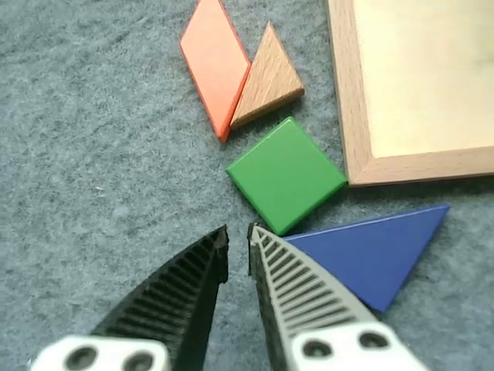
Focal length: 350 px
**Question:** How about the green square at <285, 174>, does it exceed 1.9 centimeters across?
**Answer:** Yes.

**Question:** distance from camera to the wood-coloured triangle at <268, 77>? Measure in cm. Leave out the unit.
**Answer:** 14.6

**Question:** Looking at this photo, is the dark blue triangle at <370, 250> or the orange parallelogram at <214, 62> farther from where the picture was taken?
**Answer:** orange parallelogram

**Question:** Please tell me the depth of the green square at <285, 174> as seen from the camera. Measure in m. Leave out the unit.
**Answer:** 0.139

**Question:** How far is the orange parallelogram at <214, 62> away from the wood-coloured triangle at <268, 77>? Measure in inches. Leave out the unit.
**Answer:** 1.0

